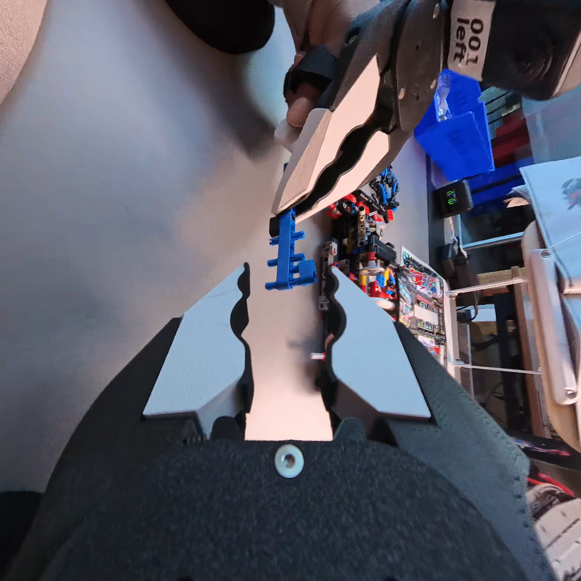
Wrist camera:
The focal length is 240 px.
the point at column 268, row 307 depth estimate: 20.4 cm
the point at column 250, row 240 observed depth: 20.0 cm
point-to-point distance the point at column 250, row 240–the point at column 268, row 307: 5.7 cm
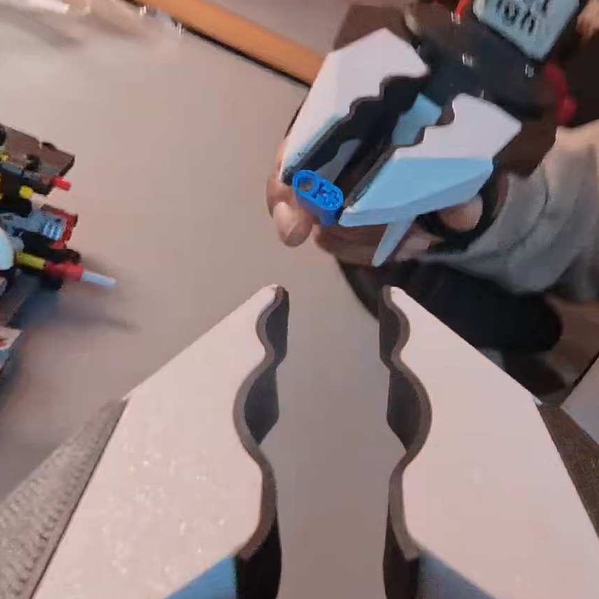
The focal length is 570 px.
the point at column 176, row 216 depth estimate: 37.1 cm
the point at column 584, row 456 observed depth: 8.0 cm
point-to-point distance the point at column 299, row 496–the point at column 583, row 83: 126.3 cm
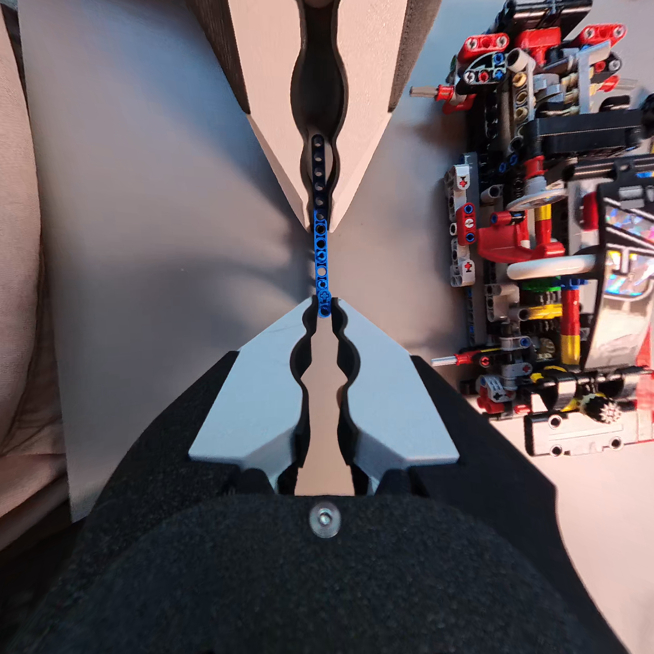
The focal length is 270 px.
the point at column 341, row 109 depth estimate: 12.2 cm
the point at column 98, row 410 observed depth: 17.7 cm
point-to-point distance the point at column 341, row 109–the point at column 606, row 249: 12.8 cm
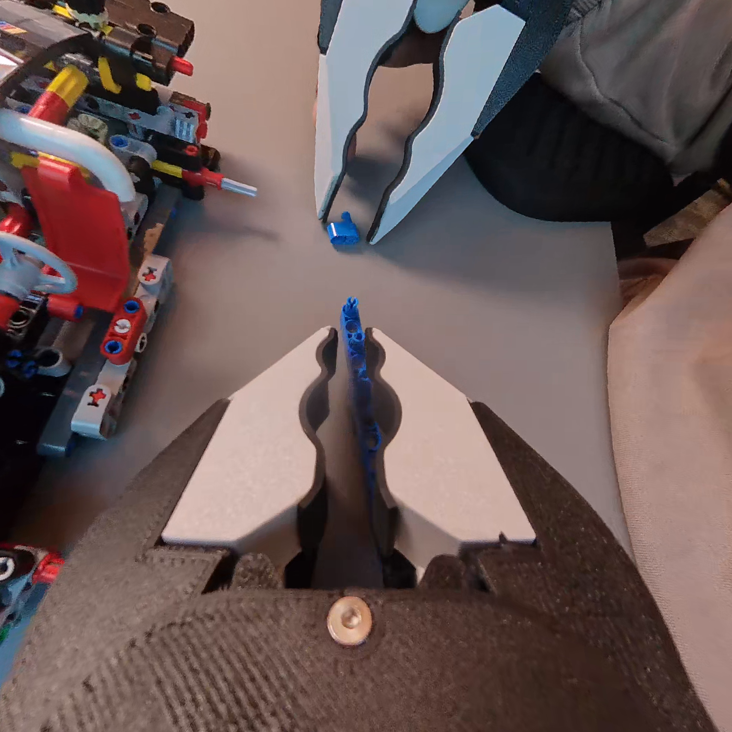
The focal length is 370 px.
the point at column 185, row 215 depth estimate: 17.0 cm
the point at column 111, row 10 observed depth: 13.8 cm
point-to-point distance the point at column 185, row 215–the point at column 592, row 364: 22.8 cm
